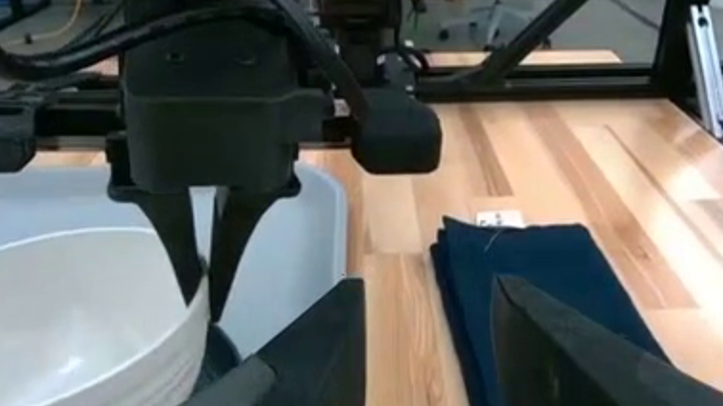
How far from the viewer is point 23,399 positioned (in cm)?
30.6

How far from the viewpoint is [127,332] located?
1.048 ft

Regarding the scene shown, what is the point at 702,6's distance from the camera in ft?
2.14

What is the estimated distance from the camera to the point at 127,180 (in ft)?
0.76

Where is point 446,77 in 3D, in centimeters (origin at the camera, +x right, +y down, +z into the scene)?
(9.9, -14.5, 71.6)

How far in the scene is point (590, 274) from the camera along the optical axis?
422 millimetres

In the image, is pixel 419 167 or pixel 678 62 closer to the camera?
pixel 419 167

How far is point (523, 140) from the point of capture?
0.62 m

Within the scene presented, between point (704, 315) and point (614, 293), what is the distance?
57mm

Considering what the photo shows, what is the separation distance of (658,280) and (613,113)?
0.996 feet

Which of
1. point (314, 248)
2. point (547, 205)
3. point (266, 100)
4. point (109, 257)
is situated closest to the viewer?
point (266, 100)

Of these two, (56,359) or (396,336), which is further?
(396,336)

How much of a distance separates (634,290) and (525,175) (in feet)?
0.57

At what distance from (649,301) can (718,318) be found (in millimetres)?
42

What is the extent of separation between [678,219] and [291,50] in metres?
0.41

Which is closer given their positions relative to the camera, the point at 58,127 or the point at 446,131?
the point at 58,127

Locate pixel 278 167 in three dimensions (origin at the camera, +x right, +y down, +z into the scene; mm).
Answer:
(-26, -11, 195)

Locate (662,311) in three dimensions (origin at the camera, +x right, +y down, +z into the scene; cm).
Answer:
(19.7, 7.1, 39.7)

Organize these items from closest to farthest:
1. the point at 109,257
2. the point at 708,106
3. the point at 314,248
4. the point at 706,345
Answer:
the point at 109,257, the point at 706,345, the point at 314,248, the point at 708,106

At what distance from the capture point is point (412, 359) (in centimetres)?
36.9

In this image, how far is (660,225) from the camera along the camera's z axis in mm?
484

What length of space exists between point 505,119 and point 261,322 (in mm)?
392

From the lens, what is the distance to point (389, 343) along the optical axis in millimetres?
381
